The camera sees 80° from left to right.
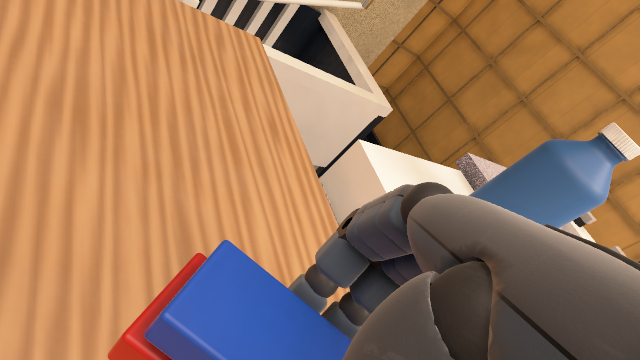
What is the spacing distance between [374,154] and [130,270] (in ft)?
1.11

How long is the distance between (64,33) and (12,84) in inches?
3.73

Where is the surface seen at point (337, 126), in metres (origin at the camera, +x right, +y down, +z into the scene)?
(0.072, -0.221, 1.563)

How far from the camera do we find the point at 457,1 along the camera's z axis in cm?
225.2

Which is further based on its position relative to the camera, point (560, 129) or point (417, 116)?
point (417, 116)

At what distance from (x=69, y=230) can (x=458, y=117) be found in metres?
2.26

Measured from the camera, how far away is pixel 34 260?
23.2 cm

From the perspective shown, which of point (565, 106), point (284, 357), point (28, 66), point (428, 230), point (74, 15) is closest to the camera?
point (428, 230)

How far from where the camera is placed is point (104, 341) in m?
0.23

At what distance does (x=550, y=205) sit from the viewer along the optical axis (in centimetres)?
45.9

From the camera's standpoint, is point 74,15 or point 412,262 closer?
point 412,262

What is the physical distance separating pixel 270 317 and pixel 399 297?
73mm

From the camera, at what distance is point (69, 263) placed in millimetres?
243

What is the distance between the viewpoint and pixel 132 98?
0.37m

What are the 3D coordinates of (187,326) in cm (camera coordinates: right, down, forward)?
(-4.0, 4.5, 11.5)

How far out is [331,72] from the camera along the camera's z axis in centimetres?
183.8

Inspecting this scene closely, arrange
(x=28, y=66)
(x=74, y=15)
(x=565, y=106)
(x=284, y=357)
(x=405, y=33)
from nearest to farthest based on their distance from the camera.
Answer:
(x=284, y=357)
(x=28, y=66)
(x=74, y=15)
(x=565, y=106)
(x=405, y=33)

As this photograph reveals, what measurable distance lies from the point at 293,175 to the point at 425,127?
209.5 cm

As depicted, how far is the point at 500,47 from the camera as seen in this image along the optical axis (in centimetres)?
211.7

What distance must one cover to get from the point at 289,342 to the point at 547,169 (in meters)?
0.44

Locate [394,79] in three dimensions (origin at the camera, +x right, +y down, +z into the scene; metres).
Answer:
(0.516, -0.696, 2.624)

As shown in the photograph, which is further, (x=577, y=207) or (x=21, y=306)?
(x=577, y=207)

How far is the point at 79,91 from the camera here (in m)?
0.33
